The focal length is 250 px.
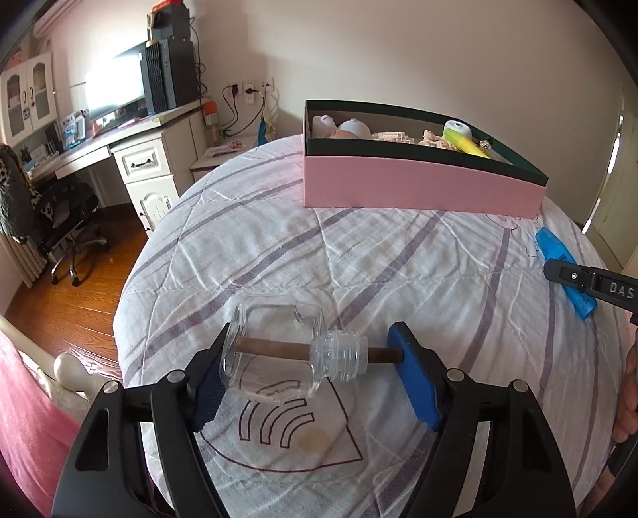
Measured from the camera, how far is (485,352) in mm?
102

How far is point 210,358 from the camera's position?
0.276ft

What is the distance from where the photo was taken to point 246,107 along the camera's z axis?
1.109m

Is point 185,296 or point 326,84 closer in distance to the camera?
point 185,296

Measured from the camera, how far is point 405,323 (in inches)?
4.31

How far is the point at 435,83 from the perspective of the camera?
3.264ft

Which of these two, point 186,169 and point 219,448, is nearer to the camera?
point 219,448

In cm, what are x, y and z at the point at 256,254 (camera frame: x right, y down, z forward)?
(-3.6, -0.5, 15.4)

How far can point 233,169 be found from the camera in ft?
0.824

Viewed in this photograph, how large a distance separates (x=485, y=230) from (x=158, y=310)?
26.1 centimetres

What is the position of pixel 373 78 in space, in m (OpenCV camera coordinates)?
(0.326, -0.987, 1.018)

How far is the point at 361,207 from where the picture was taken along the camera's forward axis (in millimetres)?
202

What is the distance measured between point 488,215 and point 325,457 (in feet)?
0.815

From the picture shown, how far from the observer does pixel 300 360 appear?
103mm

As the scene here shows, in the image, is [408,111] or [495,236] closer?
[495,236]

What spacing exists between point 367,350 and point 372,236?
0.095m

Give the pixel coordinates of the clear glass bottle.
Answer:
(287,354)

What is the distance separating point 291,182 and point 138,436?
22.6cm
